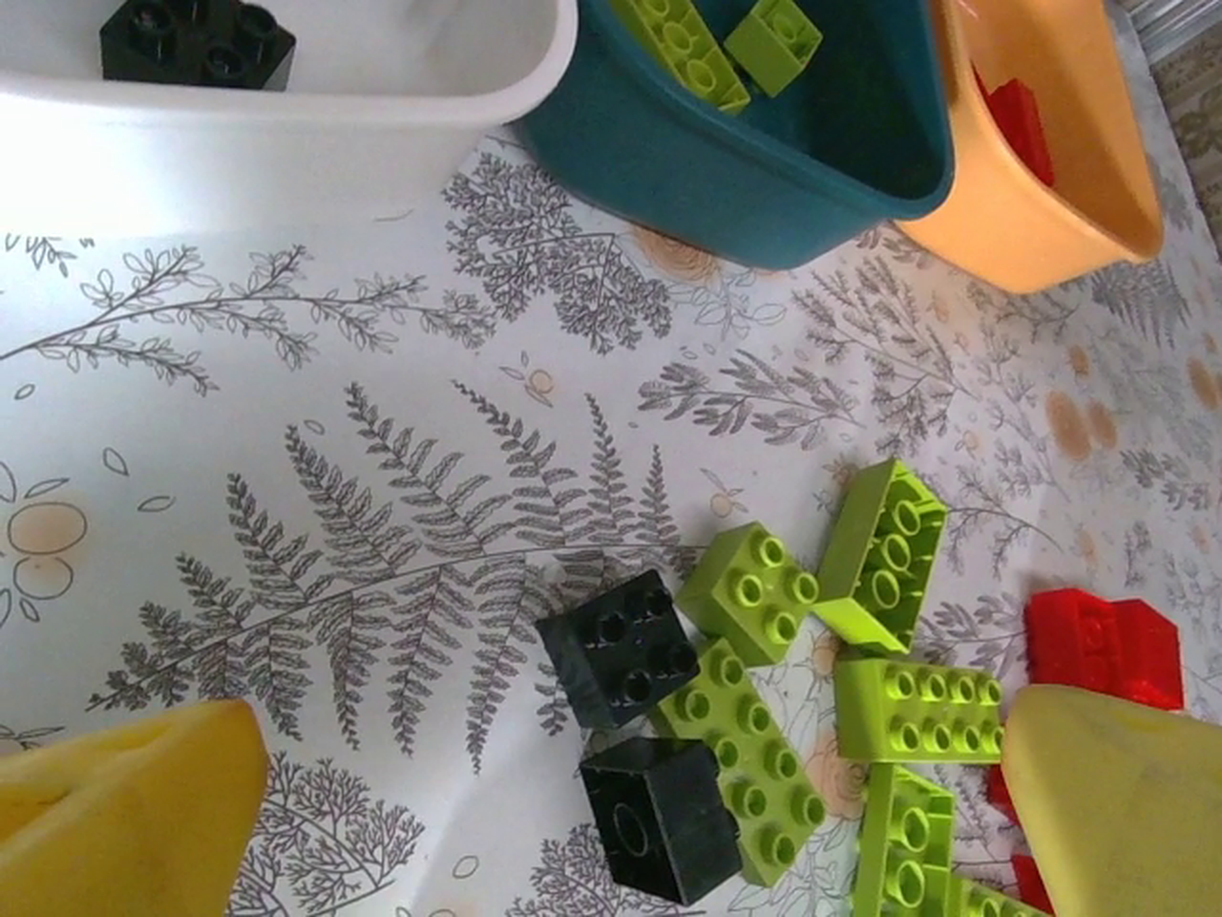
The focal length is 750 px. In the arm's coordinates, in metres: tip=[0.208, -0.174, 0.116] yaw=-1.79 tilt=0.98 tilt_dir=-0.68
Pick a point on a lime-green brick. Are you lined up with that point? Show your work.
Lime-green brick: pixel (871, 600)
Spot straight below the gripper: (390, 746)
Error right in the picture ≈ 0.149 m
Error up in the picture ≈ 0.045 m
Picture right, in the arm's axes = (cos(yaw), sin(yaw)) = (cos(-1.79), sin(-1.79)) = (-0.217, -0.976)
Picture up, in the arm's axes = (-sin(yaw), cos(yaw)) = (0.976, -0.217)
Move = error right * picture right + error up * picture up = 0.149 * (-0.217, -0.976) + 0.045 * (0.976, -0.217) = (0.012, -0.155) m
Target = tip + move = (0.208, -0.174) + (0.012, -0.155) = (0.220, -0.329) m
Length of the move = sqrt(0.012^2 + (-0.155)^2) = 0.155 m
Lined up (within 0.02 m)? 0.155 >= 0.02, so no
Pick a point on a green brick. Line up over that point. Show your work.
Green brick: pixel (749, 593)
Spot straight below the gripper: (390, 746)
Error right in the picture ≈ 0.094 m
Error up in the picture ≈ 0.041 m
Picture right, in the arm's axes = (cos(yaw), sin(yaw)) = (cos(-1.79), sin(-1.79)) = (-0.217, -0.976)
Picture up, in the arm's axes = (-sin(yaw), cos(yaw)) = (0.976, -0.217)
Move = error right * picture right + error up * picture up = 0.094 * (-0.217, -0.976) + 0.041 * (0.976, -0.217) = (0.020, -0.101) m
Target = tip + move = (0.208, -0.174) + (0.020, -0.101) = (0.228, -0.275) m
Length of the move = sqrt(0.020^2 + (-0.101)^2) = 0.103 m
Lined up to begin with (within 0.02 m)? 0.103 >= 0.02, so no
